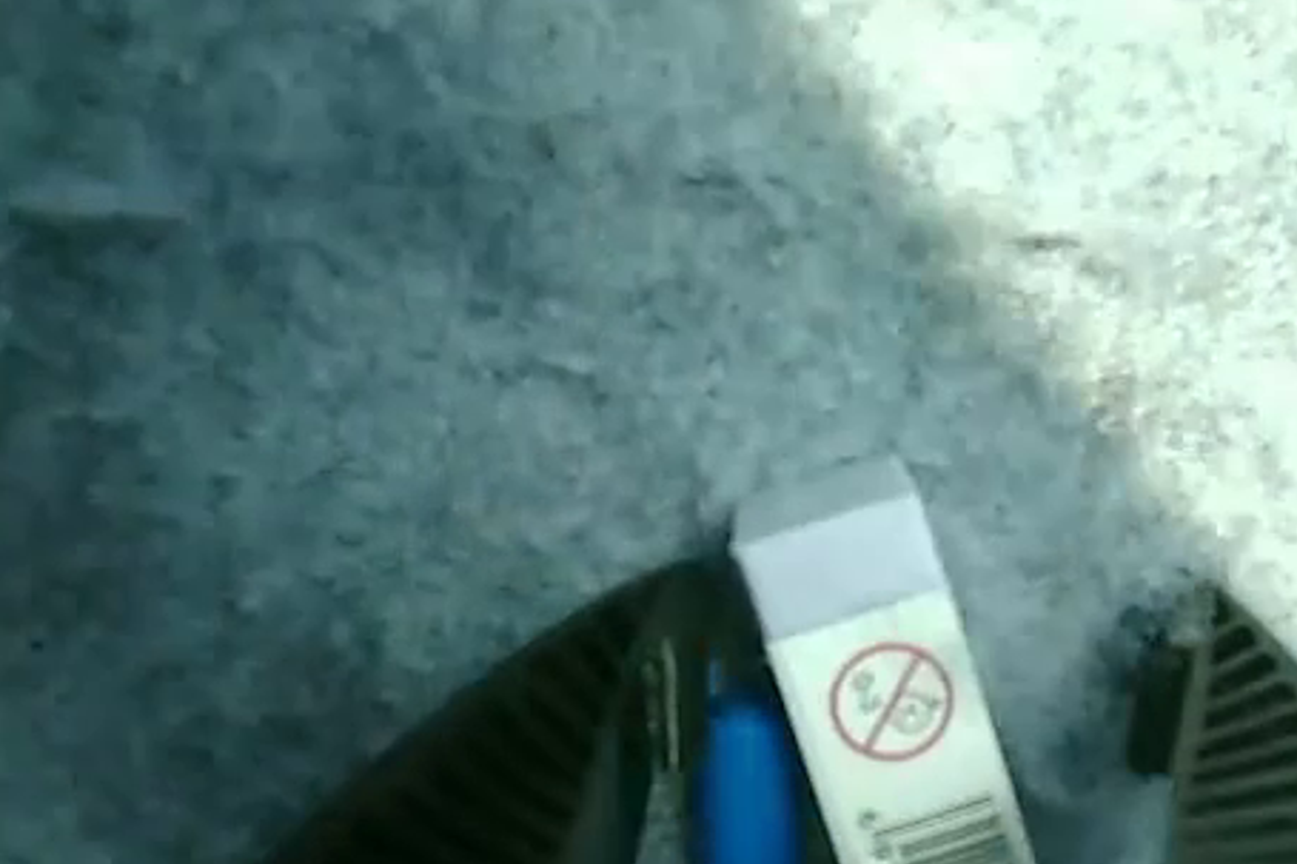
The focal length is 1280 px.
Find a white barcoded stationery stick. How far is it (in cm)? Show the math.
Position in the image: (870, 662)
Opposite edges: (818, 808), (999, 747)
Apparent size = √((999 − 818)² + (808 − 747)²) = 191 px
Real size ≈ 1.5 cm
Depth = focal length × real size / apparent size = 1280 × 1.5 / 191 = 10.1 cm
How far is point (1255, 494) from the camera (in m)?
0.117
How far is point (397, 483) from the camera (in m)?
0.114
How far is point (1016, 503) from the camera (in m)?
0.117
